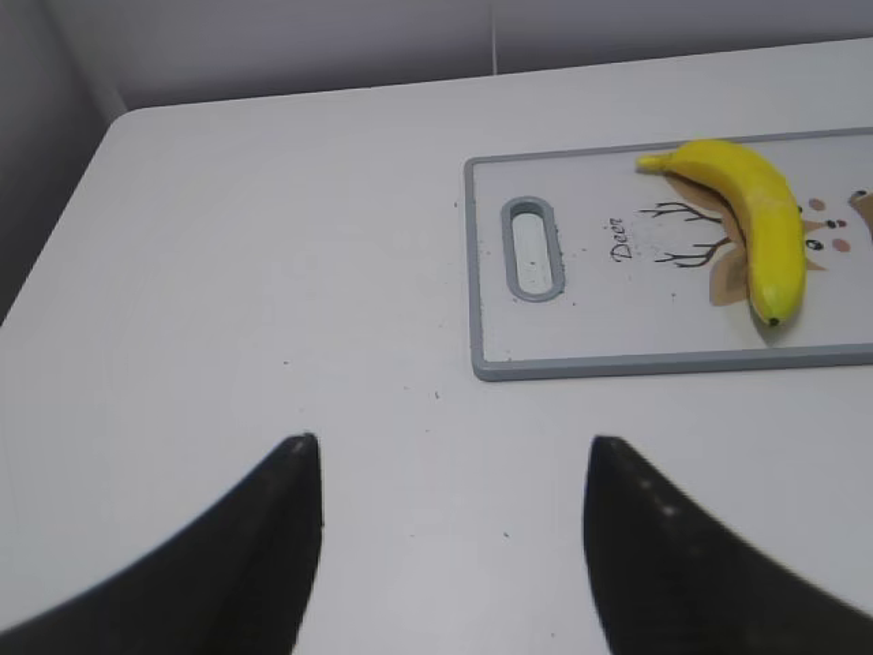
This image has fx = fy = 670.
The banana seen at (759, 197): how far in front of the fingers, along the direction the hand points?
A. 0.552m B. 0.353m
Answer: B
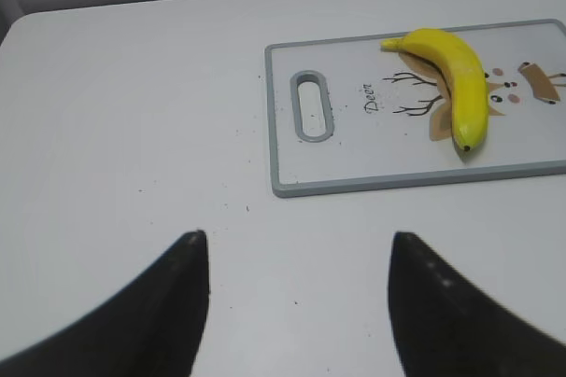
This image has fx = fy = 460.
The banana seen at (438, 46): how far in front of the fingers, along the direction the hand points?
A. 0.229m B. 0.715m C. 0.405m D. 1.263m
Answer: C
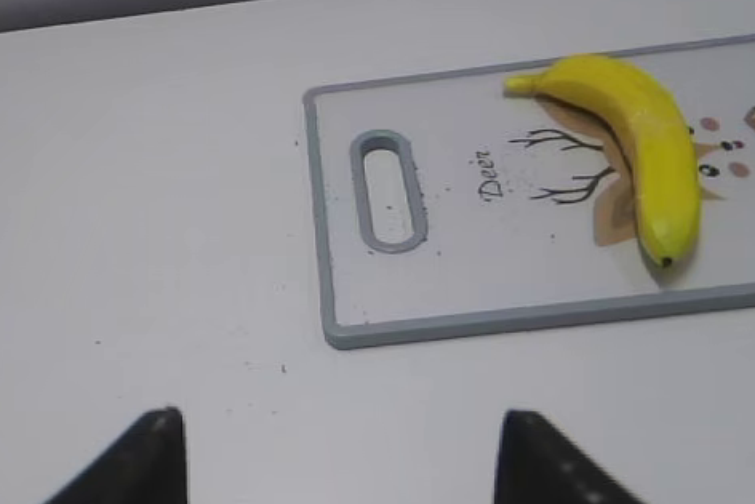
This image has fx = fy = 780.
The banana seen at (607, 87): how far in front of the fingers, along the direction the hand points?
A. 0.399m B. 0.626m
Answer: A
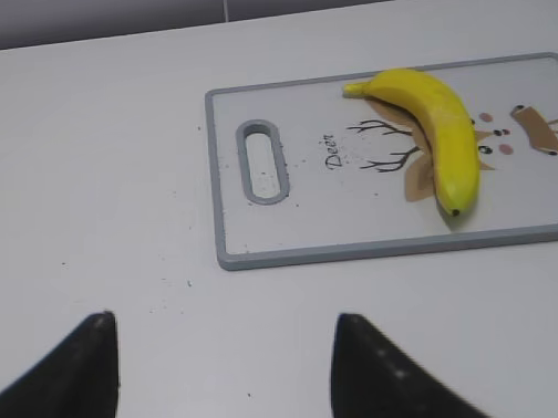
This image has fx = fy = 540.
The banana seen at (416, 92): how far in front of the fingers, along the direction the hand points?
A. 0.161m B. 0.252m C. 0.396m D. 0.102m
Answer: C
